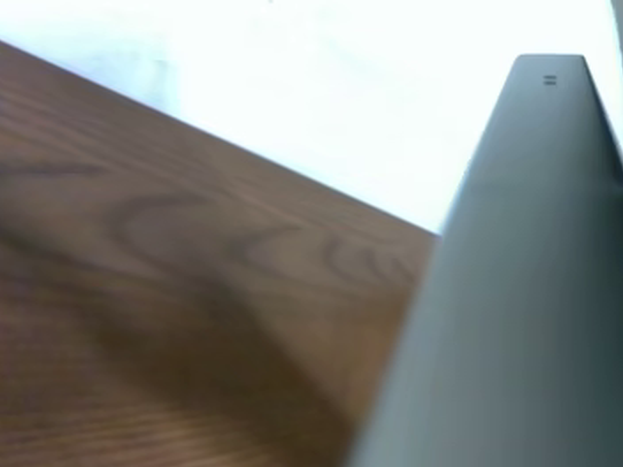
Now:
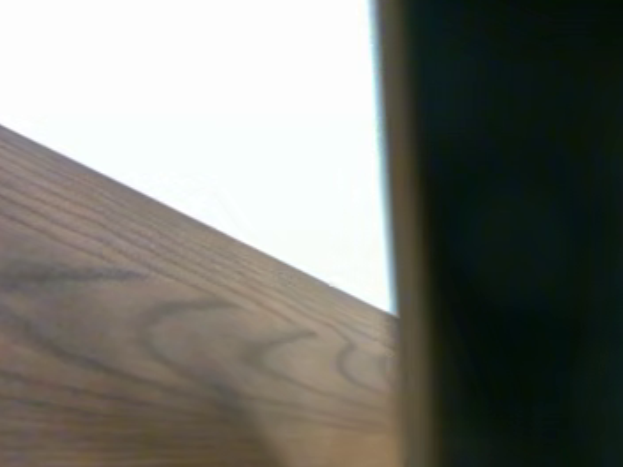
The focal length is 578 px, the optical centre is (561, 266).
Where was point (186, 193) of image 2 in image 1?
[139, 81]
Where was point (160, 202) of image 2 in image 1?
[112, 91]
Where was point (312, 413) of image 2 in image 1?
[303, 305]
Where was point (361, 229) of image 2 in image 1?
[333, 116]
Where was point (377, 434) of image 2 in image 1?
[371, 324]
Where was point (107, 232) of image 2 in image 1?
[58, 123]
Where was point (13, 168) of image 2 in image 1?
out of view
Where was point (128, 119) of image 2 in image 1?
out of view
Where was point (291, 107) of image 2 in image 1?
out of view
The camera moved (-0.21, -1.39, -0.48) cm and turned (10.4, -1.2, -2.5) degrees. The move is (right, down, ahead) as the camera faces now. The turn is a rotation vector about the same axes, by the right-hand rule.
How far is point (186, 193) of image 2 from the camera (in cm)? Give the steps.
In image 1: (139, 81)
Lens distortion: too large to triangulate
Estimated depth ≈ 44.3 cm
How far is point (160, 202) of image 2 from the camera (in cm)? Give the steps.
In image 1: (112, 91)
Lens distortion: too large to triangulate
Estimated depth ≈ 43.4 cm
